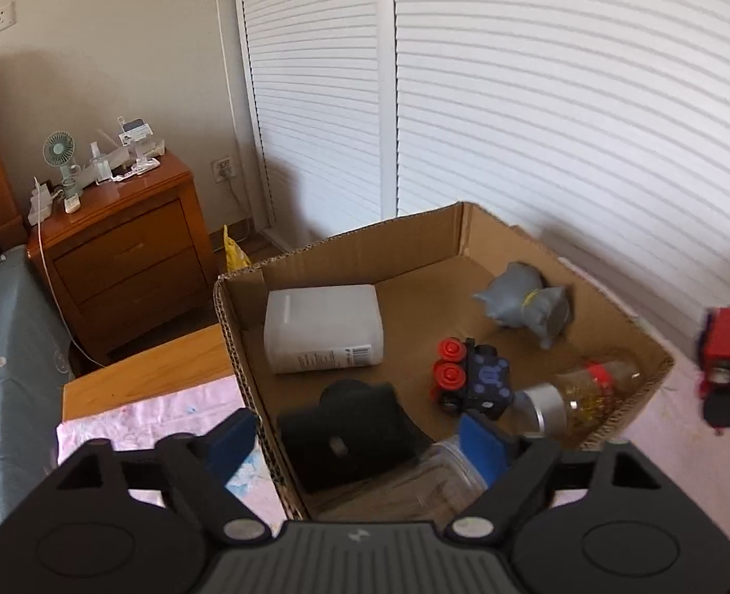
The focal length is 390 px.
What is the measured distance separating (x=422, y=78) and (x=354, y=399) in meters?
0.569

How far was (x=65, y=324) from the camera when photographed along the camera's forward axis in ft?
2.648

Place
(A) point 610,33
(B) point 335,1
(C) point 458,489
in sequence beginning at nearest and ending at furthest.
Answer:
(C) point 458,489 < (A) point 610,33 < (B) point 335,1

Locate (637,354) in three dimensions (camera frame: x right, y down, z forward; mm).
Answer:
(196, 38, 226)

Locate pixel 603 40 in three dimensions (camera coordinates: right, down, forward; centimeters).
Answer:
(28.4, -31.2, 32.2)

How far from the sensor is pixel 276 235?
1.509 meters

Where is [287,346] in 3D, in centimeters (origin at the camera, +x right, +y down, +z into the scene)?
(-5.4, 3.4, 26.5)

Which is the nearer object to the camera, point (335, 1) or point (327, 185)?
point (335, 1)

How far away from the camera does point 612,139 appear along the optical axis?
384 millimetres

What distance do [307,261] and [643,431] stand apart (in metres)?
0.316

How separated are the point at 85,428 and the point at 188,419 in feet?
0.346

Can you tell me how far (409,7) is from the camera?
51.6cm

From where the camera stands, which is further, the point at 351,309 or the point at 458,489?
the point at 351,309

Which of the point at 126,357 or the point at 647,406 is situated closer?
the point at 647,406

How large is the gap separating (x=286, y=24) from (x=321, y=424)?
1.030 m

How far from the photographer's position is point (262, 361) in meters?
0.300

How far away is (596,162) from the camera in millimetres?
418

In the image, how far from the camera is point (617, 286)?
0.466 m

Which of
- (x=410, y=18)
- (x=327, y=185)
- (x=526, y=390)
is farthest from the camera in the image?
(x=327, y=185)

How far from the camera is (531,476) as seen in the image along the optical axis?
74 millimetres

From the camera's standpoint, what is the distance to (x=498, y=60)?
459 mm

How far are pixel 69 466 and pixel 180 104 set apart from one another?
1.365 meters

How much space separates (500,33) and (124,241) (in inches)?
36.52
